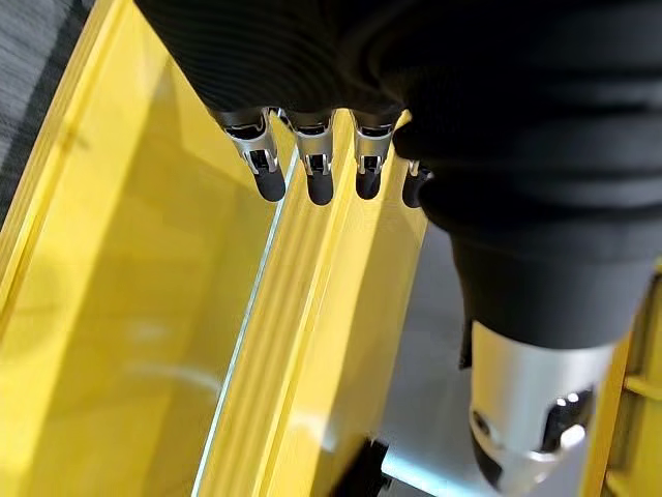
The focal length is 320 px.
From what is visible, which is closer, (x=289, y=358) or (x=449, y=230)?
(x=449, y=230)

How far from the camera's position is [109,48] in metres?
0.283

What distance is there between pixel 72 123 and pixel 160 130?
0.287ft

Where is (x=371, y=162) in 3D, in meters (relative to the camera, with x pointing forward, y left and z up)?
(0.152, -0.016, 0.049)

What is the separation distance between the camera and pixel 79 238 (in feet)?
0.946

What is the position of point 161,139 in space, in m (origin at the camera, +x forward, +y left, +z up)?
(0.348, 0.189, 0.137)

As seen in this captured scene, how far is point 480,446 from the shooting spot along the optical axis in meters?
0.077

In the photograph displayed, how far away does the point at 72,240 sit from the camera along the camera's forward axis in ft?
0.932

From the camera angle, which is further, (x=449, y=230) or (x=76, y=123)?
(x=76, y=123)

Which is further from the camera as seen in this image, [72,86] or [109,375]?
[109,375]

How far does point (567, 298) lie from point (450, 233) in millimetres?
21

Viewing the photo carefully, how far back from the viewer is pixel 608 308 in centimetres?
5.3

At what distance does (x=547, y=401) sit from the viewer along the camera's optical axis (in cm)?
6.3

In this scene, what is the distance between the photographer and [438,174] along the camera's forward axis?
0.060 metres

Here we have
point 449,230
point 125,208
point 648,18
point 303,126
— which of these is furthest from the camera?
point 125,208

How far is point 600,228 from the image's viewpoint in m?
0.047

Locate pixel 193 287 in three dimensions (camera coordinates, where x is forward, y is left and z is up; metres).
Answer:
(0.431, 0.192, -0.027)

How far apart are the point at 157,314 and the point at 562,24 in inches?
16.93

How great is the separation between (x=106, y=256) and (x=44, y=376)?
0.381 feet

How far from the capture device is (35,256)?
25.9cm

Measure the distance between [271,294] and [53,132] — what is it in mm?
245

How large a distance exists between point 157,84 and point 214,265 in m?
0.225

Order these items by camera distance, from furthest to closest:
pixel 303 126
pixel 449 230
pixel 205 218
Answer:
1. pixel 205 218
2. pixel 303 126
3. pixel 449 230
